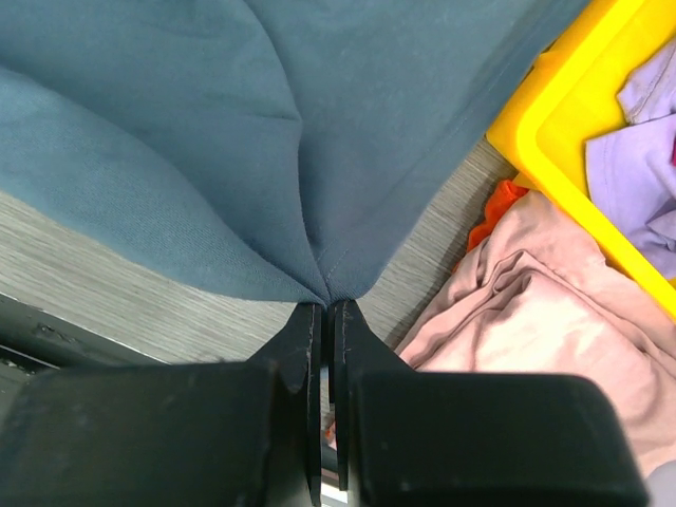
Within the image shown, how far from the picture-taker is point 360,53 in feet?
0.78

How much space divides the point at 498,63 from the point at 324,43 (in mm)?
106

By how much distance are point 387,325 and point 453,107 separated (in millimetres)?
153

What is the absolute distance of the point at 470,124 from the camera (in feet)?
0.82

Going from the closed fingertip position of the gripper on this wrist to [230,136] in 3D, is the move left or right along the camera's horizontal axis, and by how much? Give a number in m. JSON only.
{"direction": "left", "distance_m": 0.053}

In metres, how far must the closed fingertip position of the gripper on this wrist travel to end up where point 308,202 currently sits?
0.09

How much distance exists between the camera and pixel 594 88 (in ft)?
0.89

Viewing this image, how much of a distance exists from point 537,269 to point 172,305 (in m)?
0.23

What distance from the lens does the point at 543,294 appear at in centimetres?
24.1

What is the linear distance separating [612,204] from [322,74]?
0.22m

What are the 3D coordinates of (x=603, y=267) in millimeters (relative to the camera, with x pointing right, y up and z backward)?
(148, -8, -230)

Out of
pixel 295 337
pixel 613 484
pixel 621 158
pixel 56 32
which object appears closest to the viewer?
pixel 613 484

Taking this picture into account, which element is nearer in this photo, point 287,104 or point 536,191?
point 287,104

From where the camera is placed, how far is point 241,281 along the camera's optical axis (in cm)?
14.6

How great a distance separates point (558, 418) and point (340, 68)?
0.24 metres

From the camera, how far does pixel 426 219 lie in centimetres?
27.9

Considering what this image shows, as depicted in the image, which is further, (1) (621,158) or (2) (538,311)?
(1) (621,158)

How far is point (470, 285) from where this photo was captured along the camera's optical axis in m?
0.27

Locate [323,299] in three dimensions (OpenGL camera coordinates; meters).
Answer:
(-0.005, -0.015, -0.135)

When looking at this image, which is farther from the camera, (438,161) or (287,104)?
(438,161)

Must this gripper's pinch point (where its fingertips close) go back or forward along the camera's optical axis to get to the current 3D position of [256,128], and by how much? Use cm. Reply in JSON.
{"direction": "forward", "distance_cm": 6.7}

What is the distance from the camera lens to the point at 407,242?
28.2 centimetres

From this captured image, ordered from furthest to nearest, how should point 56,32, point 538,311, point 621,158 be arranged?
point 621,158, point 538,311, point 56,32

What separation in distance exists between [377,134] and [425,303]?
126 mm

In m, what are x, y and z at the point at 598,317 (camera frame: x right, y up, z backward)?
(0.164, -0.041, -0.259)

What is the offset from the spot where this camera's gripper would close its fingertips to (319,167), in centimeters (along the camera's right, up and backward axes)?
(-0.8, 6.6, -8.2)

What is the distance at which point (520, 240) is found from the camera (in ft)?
0.81
